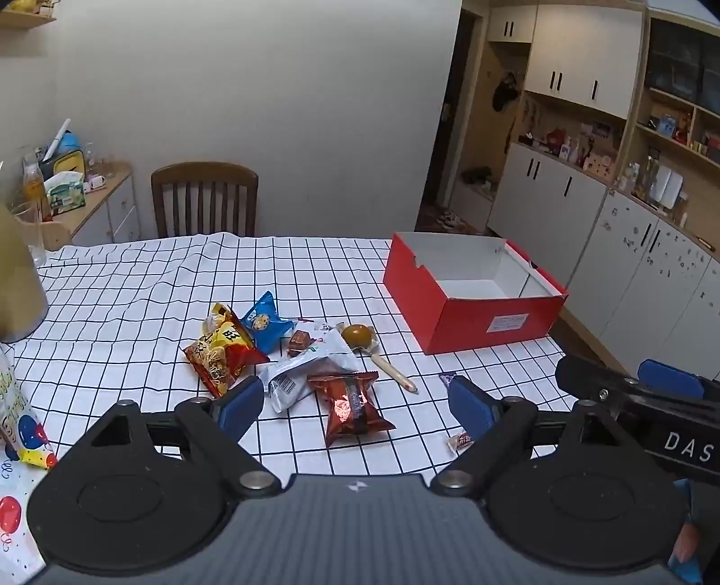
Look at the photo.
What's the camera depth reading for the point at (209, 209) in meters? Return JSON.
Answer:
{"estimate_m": 1.23}
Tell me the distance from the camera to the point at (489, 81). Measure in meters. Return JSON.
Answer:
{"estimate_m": 2.54}
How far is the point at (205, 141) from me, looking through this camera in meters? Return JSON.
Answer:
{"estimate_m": 1.10}
